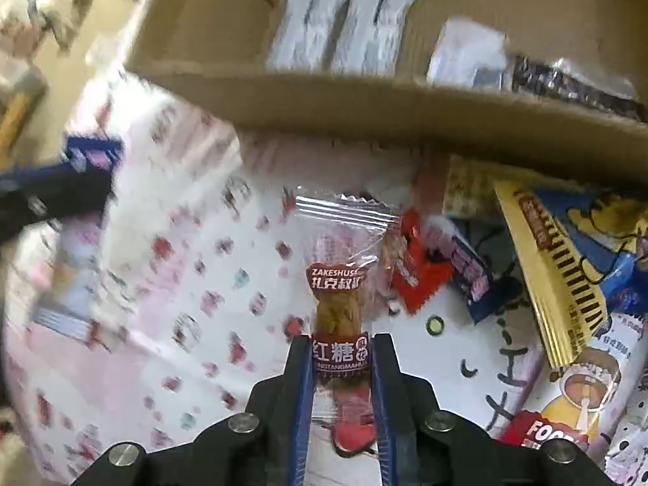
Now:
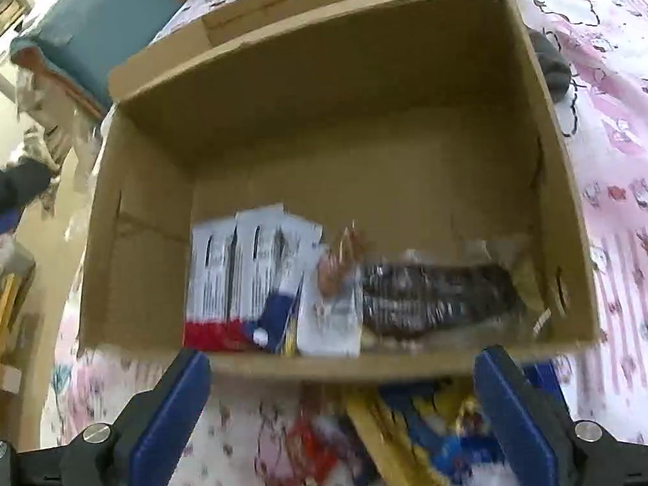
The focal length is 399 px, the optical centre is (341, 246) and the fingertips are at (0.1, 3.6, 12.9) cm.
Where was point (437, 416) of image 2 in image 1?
[600, 233]
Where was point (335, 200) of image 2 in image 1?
out of view
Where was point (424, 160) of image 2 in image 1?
out of view
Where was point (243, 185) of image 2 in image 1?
out of view
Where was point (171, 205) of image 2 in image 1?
out of view
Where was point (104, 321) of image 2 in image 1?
[168, 41]
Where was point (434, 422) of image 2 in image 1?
[598, 237]
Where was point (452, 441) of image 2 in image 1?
[625, 259]
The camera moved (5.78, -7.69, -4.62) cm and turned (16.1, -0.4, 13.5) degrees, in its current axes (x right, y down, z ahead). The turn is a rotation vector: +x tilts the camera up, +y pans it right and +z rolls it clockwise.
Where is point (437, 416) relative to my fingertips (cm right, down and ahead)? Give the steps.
Same point in image 1: (600, 233)
Lens distortion: too large to triangulate
Estimated depth ≈ 18.0 cm
Right of the camera ≈ 4.7 cm
Down from the camera ≈ 8.4 cm
Offset = (right, down, depth) - fingertips = (4.7, 8.4, 18.0) - (0.1, 3.6, 12.9) = (4.6, 4.8, 5.1) cm
Between the fingers? no
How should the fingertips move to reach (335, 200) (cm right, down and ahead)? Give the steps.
Same point in image 1: out of view, so can't triangulate
Estimated depth ≈ 28.0 cm
Right of the camera = (x - centre x) * depth / focal length = (335 - 341) * 28.0 / 399 = -0.4 cm
Down from the camera = (y - centre y) * depth / focal length = (200 - 246) * 28.0 / 399 = -3.2 cm
Offset = (right, down, depth) - fingertips = (-0.4, -3.2, 28.0) - (0.1, 3.6, 12.9) = (-0.5, -6.8, 15.1) cm
Between the fingers? no
